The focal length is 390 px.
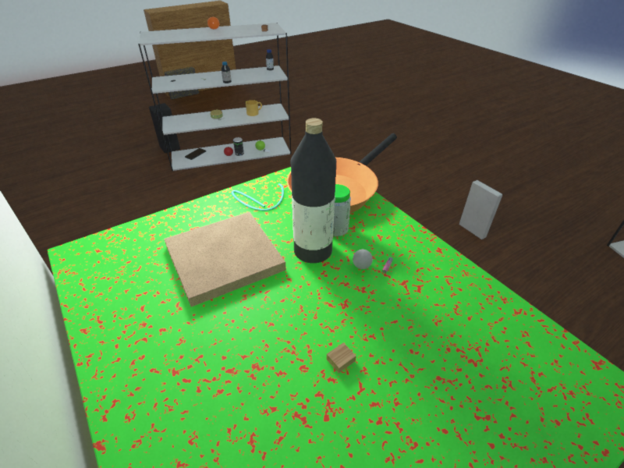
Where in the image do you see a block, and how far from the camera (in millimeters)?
[341,357], 673 millimeters

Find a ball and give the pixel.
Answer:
[362, 259]

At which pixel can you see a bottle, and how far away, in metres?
(313, 195), 0.749 metres

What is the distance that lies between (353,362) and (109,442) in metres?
0.396

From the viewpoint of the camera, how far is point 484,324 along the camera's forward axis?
746 millimetres

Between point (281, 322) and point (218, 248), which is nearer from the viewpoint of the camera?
point (281, 322)

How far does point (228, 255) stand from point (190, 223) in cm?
18.6

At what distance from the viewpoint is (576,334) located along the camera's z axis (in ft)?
5.773

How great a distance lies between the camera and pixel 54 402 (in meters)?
0.563

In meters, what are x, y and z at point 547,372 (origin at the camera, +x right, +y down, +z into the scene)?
(0.402, 0.237, 0.672)

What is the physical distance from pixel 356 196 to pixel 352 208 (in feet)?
0.291

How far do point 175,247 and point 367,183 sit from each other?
52.7cm

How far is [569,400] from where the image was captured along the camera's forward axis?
63.5 centimetres

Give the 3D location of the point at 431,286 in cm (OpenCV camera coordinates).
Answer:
(24.9, 11.0, 81.8)

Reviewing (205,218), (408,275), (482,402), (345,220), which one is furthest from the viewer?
(205,218)

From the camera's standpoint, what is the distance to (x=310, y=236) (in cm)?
81.8

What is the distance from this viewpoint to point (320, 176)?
72.4cm

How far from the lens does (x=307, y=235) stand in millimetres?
818

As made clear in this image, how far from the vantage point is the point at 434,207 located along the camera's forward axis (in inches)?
97.33

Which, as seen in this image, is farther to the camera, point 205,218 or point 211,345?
point 205,218
